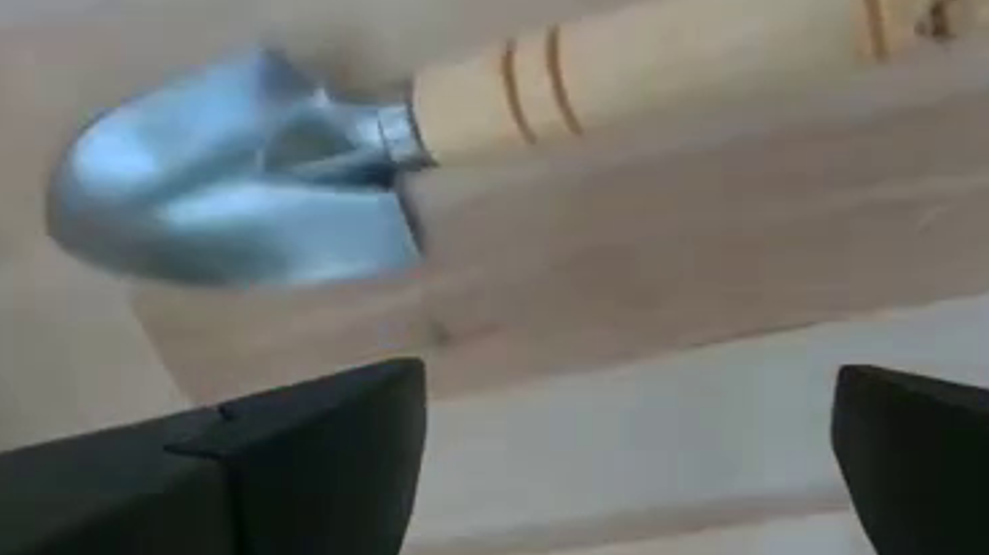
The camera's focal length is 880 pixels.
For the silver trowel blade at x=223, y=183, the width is 5.7 cm.
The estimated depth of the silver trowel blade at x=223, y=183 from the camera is 14.2 cm.
